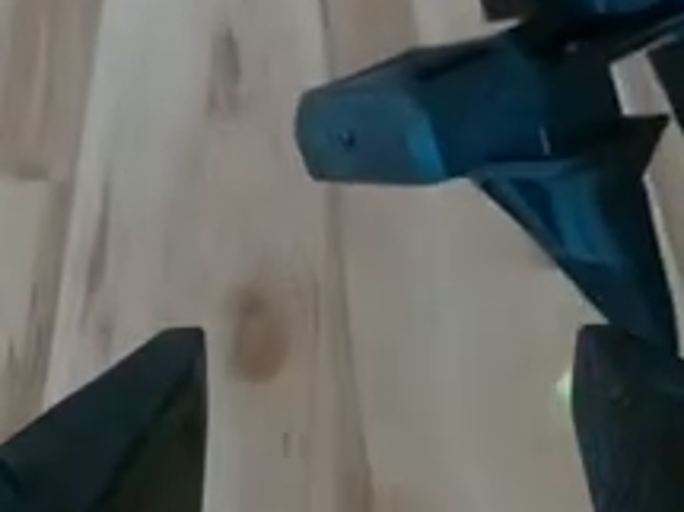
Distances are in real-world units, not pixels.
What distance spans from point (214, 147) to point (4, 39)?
0.094 meters

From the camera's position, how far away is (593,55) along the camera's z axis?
0.777 ft

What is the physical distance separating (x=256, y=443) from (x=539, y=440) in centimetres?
9.0

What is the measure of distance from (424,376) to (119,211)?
117 mm

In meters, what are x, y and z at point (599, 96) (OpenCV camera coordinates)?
(0.058, -0.036, 0.234)

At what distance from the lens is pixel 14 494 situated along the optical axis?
0.069 m

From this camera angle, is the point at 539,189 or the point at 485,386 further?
the point at 485,386

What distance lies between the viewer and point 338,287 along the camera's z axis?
35.1cm

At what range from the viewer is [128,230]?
348 millimetres

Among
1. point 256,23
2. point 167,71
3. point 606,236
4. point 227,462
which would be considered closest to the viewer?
point 606,236

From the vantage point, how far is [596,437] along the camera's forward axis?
0.101 m

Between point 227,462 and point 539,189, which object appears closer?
point 539,189

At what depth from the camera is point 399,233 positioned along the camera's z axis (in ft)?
1.215

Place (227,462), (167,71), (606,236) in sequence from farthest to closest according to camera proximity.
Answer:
(167,71) > (227,462) > (606,236)

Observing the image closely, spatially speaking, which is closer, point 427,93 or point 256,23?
point 427,93

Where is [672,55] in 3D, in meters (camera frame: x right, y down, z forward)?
(0.078, -0.048, 0.244)

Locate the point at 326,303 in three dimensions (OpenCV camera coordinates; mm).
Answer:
(-6, 16, 347)

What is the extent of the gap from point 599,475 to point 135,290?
25.1 cm

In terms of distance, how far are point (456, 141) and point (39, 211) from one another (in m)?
0.168

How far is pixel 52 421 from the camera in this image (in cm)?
8.2

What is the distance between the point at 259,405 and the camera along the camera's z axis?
1.048ft

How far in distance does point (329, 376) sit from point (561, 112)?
131 millimetres

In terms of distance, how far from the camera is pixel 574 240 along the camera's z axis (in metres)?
0.237
